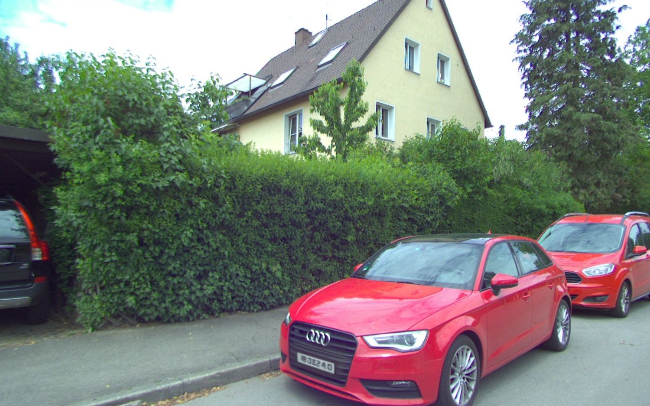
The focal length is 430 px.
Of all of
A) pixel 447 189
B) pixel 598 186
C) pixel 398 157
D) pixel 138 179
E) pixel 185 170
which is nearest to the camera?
pixel 138 179

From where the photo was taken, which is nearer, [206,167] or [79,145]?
[79,145]

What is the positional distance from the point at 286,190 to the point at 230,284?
1653 millimetres

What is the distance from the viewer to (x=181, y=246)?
5.62m

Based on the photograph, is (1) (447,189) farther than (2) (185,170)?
Yes

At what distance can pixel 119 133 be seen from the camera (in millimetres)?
5180

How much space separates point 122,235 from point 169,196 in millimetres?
747

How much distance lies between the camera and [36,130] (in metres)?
5.49

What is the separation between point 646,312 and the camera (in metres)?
7.69

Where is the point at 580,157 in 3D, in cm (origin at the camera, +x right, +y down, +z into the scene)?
(999, -172, 1774)

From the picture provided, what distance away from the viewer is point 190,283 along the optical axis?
575cm

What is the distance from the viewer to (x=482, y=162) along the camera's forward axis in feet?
34.3

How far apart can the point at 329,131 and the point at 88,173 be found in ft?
28.2

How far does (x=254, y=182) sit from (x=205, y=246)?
45.0 inches

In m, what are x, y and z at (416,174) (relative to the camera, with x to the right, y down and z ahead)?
(1.99, -0.59, 9.60)

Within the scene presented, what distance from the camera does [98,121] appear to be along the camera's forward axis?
584 cm

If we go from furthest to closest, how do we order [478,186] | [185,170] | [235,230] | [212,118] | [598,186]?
[598,186] → [478,186] → [212,118] → [235,230] → [185,170]

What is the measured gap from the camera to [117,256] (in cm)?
518

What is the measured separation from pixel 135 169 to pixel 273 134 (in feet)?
46.0

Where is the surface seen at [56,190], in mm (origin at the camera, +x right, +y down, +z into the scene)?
(-3418, -163, 5258)

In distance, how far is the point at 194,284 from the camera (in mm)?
5832

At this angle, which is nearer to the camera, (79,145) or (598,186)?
(79,145)

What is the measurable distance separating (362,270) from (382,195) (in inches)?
142
